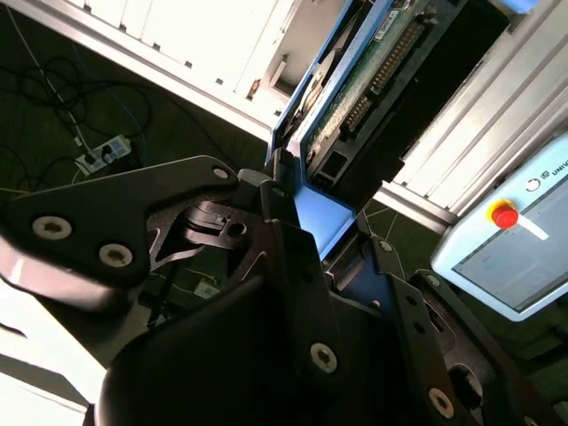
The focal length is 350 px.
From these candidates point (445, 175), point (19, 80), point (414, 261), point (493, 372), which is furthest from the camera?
point (414, 261)

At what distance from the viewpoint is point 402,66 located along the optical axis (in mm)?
111

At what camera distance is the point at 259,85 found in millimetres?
418

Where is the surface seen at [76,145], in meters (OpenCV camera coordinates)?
(-0.782, -0.251, 1.322)

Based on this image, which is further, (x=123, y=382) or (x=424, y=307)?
(x=424, y=307)

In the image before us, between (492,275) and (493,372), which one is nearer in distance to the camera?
(493,372)

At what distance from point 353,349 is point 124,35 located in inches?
16.99

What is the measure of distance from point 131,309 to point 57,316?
0.042 ft

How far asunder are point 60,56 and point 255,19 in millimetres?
1110

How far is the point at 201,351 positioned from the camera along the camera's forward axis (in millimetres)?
63

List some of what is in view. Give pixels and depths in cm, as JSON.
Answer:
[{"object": "disk", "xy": [377, 58], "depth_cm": 11.9}]

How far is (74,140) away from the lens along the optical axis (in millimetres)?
1312

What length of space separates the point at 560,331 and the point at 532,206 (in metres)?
1.83

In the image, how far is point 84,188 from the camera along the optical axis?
0.08 metres

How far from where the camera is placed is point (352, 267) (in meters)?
0.13

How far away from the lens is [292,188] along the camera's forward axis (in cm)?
13.3

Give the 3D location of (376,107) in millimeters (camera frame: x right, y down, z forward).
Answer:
(32, -35, 118)

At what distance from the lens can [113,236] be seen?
7.1cm
